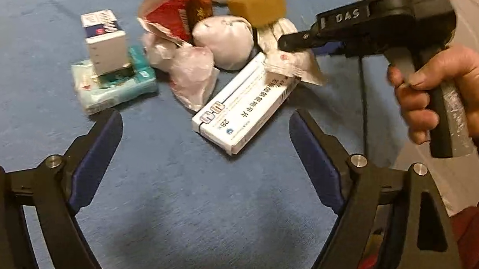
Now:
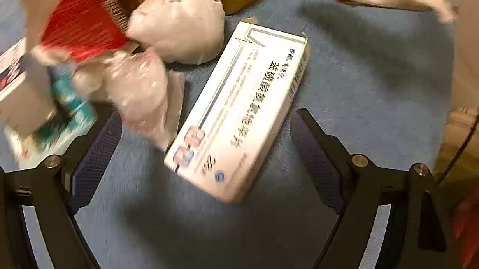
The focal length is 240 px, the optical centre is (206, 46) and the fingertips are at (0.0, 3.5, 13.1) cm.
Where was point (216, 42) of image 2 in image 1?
[243, 59]
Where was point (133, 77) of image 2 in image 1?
[195, 59]
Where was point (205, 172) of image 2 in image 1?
[220, 127]
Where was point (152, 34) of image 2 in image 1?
[210, 39]
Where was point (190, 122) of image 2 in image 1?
[216, 99]
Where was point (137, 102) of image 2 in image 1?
[194, 73]
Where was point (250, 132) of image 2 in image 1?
[253, 111]
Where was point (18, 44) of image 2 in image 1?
[104, 12]
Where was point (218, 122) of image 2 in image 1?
[235, 102]
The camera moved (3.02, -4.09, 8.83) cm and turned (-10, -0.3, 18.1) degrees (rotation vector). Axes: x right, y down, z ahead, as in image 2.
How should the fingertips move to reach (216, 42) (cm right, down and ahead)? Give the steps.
Match in image 1: (243, 59)
Lens distortion: small
With the camera's turn undone = (243, 59) rotated by (10, 0.3, -18.1) degrees = (240, 5)
Disparity in y = 5 - 42 = -37 px
Pixels from centre = 5 - 46 = -41 px
Depth = (focal length · move down - pixels from centre · move ahead) / disparity = (240 · (-4.09) - (-41) · 8.83) / (-37) = (-981.6 - (-362.03)) / (-37) = -619.57 / (-37) = 16.7 cm
Right of the camera = (x - centre x) · depth / focal length = (216 - 206) · 16.7 / 240 = 0.7 cm
Down from the camera = (y - centre y) · depth / focal length = (42 - 46) · 16.7 / 240 = -0.3 cm
From the fingertips = (right, down, depth) - fingertips = (0.7, -0.3, 16.7) - (0.0, 3.5, 13.1) = (0.7, -3.8, 3.6) cm
Between the fingers? no
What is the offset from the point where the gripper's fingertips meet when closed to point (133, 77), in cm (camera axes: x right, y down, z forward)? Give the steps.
Match in image 1: (195, 59)
Lens distortion: small
With the camera's turn undone = (195, 59) rotated by (10, 0.3, -18.1) degrees = (194, 20)
Disparity in x = 194 - 133 = 61 px
Pixels from centre = 194 - 206 = -12 px
Depth = (focal length · move right - pixels from centre · move ahead) / disparity = (240 · 3.02 - (-12) · 8.83) / 61 = (724.8 - (-105.96)) / 61 = 830.76 / 61 = 13.6 cm
Right of the camera ≈ -4.3 cm
Down from the camera ≈ 1.9 cm
From the fingertips = (right, down, depth) - fingertips = (-4.3, 1.9, 13.6) - (0.0, 3.5, 13.1) = (-4.3, -1.6, 0.5) cm
Between the fingers? maybe
